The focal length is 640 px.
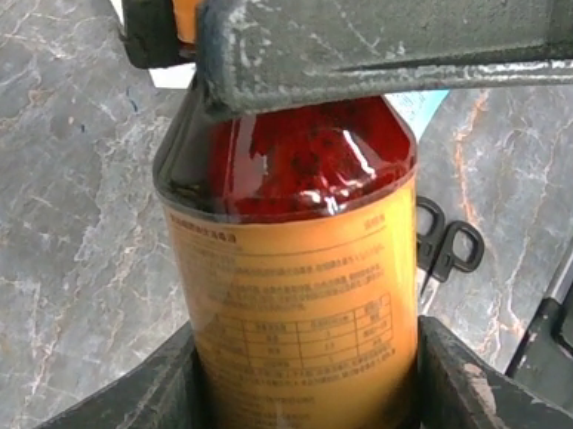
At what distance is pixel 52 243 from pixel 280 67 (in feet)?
0.906

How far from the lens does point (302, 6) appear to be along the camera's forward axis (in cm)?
8.2

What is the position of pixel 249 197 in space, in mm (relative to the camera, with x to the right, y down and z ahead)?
(-5, -2, 94)

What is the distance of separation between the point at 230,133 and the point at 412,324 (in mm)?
48

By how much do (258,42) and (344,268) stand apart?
0.036m

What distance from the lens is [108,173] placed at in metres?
0.352

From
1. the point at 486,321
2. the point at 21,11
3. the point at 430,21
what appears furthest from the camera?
the point at 486,321

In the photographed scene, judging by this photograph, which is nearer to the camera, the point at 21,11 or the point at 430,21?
the point at 430,21

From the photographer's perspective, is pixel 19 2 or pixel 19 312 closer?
pixel 19 312

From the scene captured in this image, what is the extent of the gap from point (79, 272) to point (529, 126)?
1.114ft

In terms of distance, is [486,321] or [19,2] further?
[486,321]

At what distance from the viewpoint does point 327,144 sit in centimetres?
9.5

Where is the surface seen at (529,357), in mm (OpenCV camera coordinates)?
(163, 96, 414)

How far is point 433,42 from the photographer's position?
92 millimetres

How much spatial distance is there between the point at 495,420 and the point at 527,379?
1.186 ft

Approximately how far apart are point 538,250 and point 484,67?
0.388 m

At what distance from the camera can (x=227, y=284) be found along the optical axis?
10.1 cm

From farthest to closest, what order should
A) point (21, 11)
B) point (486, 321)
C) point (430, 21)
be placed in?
point (486, 321) > point (21, 11) > point (430, 21)

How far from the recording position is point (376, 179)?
0.319ft

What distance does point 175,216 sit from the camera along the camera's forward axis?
0.337ft

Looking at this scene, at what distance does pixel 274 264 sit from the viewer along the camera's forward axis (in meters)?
0.097

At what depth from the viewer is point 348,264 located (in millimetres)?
98

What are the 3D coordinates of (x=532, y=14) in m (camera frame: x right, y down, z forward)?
(0.038, -0.031, 0.098)
